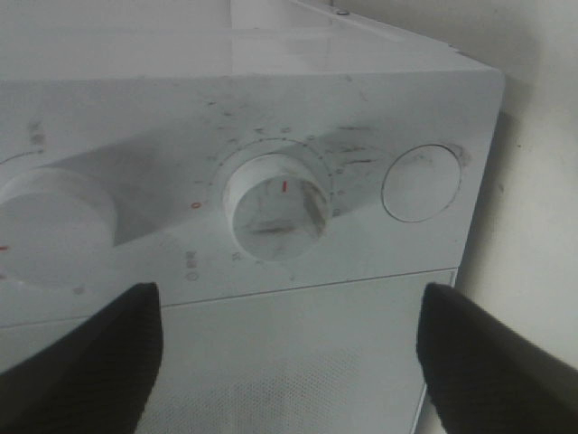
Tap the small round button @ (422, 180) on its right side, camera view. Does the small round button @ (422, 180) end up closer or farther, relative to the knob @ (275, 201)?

closer

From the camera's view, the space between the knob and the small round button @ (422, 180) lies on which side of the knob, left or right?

right

